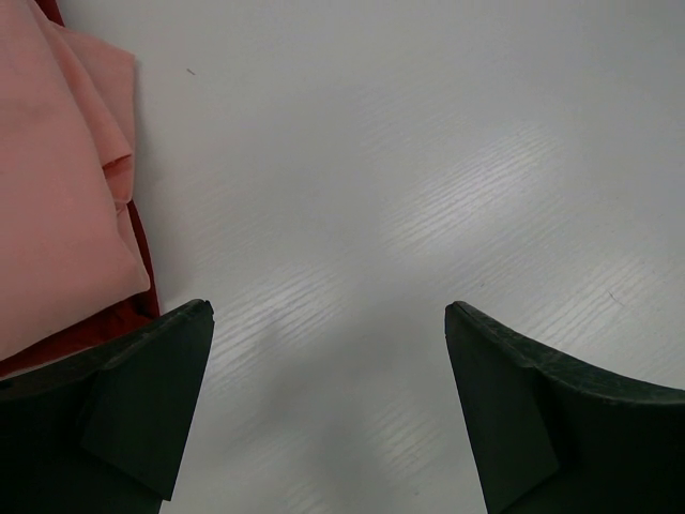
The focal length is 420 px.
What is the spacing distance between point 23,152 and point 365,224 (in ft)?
0.58

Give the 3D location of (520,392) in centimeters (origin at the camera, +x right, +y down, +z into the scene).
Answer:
(3.7, 2.7, 8.8)

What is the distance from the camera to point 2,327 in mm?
188

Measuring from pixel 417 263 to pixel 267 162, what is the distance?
4.40 inches

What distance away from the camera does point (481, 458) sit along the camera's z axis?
0.12 metres

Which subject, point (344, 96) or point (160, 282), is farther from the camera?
point (344, 96)

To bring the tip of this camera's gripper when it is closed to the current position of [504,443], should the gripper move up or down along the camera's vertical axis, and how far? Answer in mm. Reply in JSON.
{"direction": "down", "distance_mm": 26}

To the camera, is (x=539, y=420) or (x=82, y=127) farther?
(x=82, y=127)

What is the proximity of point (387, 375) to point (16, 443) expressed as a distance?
7.78 inches

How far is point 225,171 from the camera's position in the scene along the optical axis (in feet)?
0.84

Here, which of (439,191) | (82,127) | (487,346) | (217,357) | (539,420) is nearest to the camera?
(539,420)

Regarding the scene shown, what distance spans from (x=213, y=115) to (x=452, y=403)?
227 millimetres

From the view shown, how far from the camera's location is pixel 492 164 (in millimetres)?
267

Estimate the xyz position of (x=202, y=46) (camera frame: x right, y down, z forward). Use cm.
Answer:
(-9.3, -14.1, 27.0)

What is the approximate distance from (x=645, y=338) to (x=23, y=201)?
34.5cm

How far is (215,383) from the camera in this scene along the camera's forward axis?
0.774 feet

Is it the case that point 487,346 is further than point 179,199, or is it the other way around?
point 179,199

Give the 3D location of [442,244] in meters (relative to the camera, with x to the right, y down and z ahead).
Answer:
(0.059, -0.011, 0.256)

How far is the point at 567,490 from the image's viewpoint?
7.3 cm

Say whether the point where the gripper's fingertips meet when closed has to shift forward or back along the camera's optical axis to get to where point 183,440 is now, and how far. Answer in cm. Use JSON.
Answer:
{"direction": "back", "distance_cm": 2.5}

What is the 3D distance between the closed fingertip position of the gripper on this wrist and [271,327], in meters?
0.10

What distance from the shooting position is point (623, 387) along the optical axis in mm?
72

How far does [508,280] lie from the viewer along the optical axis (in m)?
0.25

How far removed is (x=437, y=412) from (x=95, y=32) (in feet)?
1.04

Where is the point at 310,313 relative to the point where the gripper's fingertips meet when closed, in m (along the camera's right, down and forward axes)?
(-0.014, 0.013, 0.096)

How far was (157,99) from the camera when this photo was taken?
0.858 feet

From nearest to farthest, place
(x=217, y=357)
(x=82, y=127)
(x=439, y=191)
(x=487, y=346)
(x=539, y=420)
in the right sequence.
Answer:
(x=539, y=420) → (x=487, y=346) → (x=82, y=127) → (x=217, y=357) → (x=439, y=191)
